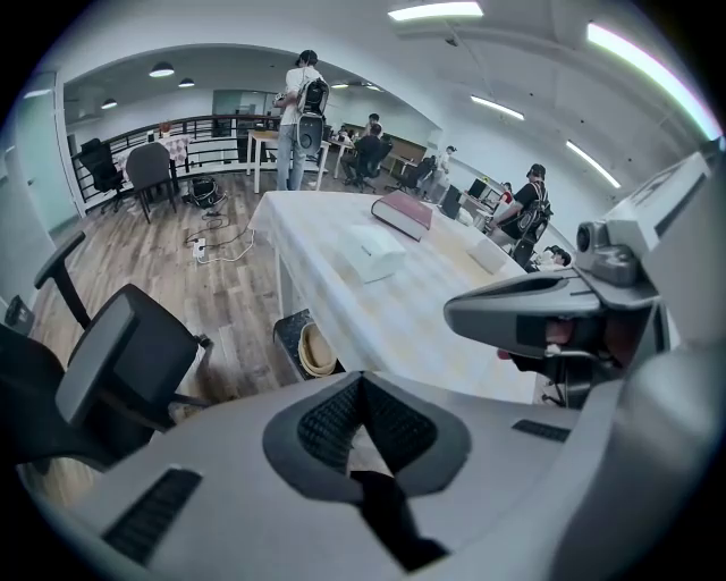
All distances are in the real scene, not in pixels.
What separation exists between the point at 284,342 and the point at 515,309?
0.825 meters

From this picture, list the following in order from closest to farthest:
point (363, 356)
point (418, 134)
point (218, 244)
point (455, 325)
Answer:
point (455, 325) < point (363, 356) < point (218, 244) < point (418, 134)

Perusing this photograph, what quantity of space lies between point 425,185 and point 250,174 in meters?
3.934

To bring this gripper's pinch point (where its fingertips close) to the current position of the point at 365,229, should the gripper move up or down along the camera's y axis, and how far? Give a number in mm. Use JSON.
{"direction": "up", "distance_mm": 160}

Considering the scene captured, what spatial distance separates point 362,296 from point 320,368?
0.503m

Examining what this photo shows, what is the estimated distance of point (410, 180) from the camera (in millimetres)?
3480

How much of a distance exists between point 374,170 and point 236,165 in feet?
8.494

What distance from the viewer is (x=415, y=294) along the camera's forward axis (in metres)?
0.315

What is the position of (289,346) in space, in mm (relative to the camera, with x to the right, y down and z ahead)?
(-334, 261, 725)

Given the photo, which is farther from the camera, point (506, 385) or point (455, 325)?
point (506, 385)

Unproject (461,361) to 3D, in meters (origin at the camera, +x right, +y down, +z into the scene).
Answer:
(0.156, 0.115, 0.240)

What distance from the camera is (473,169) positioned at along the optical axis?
3604 millimetres

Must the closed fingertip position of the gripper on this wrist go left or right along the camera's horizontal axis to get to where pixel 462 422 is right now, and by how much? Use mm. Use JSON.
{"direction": "right", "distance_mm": 30}

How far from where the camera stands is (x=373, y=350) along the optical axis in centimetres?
21.5

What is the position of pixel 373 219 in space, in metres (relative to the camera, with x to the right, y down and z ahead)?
(0.031, -0.209, 0.488)

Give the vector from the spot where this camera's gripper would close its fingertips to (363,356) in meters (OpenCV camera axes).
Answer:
(-0.007, 0.041, 0.120)

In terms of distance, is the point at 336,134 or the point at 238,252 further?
the point at 336,134

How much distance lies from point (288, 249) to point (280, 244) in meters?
0.060

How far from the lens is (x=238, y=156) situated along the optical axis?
7.464 feet

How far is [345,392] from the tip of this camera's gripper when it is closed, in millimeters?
30

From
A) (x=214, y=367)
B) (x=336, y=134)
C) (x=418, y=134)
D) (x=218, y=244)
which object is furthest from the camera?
(x=418, y=134)

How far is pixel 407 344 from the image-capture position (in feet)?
0.767

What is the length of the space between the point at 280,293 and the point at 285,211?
39.6 centimetres

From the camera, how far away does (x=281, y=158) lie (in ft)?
5.106

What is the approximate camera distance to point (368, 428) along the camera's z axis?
9.2 cm

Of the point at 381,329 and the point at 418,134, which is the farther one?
the point at 418,134

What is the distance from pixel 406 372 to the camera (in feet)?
0.666
